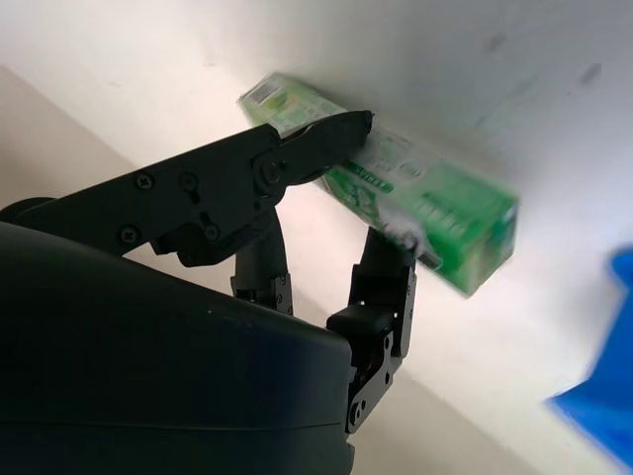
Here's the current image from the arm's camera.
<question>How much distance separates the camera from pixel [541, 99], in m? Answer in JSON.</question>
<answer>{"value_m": 0.12}</answer>
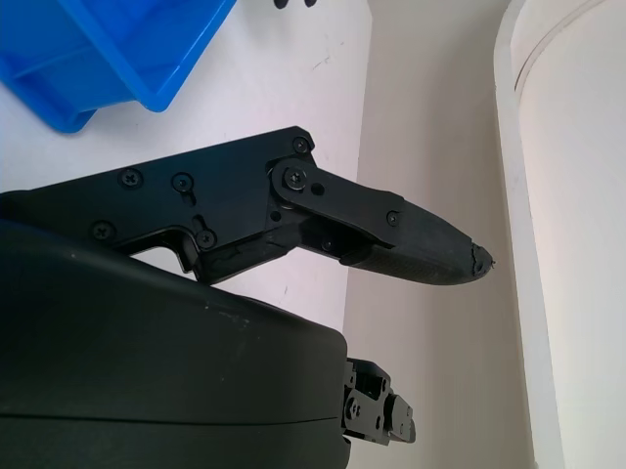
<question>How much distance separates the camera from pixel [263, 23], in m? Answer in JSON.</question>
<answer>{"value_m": 0.38}</answer>
